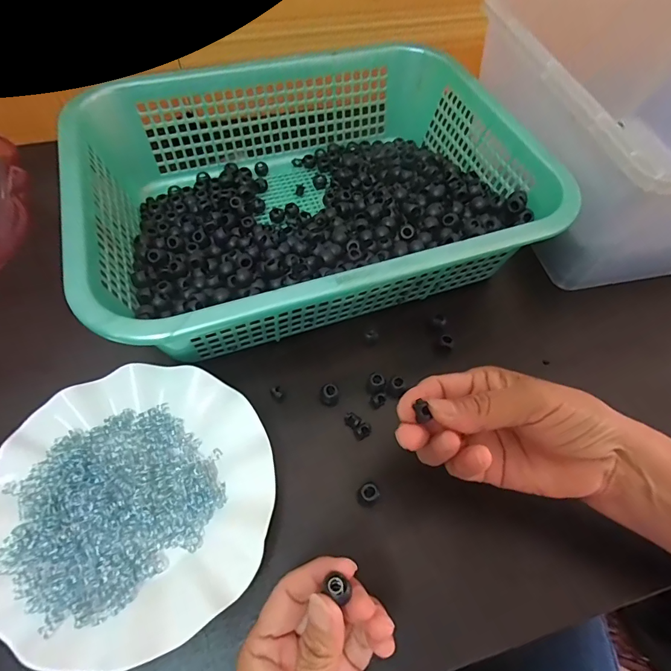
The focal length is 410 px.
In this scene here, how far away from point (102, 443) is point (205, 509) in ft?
0.30

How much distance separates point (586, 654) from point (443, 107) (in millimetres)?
570

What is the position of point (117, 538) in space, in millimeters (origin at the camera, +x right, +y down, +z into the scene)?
(-142, 132, 270)

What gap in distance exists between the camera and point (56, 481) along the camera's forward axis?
0.920 feet

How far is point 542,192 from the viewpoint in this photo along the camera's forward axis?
0.36 m

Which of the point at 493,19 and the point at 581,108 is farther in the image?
the point at 493,19

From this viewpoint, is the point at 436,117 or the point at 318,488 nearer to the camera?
the point at 318,488

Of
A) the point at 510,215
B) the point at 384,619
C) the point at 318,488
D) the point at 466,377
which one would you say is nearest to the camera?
the point at 384,619

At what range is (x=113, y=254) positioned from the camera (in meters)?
0.33

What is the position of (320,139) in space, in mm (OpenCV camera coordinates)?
(-17, -230, 486)

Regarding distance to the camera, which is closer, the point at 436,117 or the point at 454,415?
the point at 454,415

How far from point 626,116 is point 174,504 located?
0.68 meters

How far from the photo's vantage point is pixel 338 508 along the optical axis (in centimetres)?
30.1

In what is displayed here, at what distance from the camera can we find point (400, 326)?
377 mm

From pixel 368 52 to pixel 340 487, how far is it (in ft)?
1.45

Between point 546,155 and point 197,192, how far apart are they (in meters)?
0.34

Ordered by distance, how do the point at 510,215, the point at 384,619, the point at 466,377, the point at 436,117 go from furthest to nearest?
the point at 436,117
the point at 510,215
the point at 466,377
the point at 384,619

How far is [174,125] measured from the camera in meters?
0.42

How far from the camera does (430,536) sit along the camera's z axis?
0.968ft

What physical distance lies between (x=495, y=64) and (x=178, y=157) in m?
0.34

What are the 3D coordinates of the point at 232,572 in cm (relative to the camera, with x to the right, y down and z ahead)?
(-6.4, 14.6, 25.6)

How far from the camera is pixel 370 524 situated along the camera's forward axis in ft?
0.97

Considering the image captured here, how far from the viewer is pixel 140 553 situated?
268 millimetres
